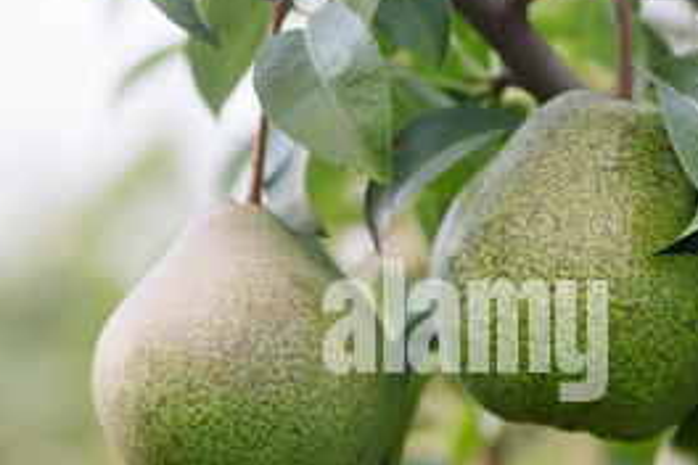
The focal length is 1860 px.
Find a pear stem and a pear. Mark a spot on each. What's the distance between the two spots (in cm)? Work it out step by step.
Pear stem: pixel (263, 117), depth: about 53.6 cm
Pear: pixel (585, 236), depth: about 47.1 cm
Difference in the image plane: about 9.7 cm
Depth difference = 53.6 - 47.1 = 6.5 cm
Straight-line distance = sqrt(difference in the image plane^2 + depth difference^2) = sqrt(9.7^2 + 6.5^2) = 11.7 cm
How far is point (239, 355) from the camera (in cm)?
49.4
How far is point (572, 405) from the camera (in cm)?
48.3
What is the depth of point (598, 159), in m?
0.483
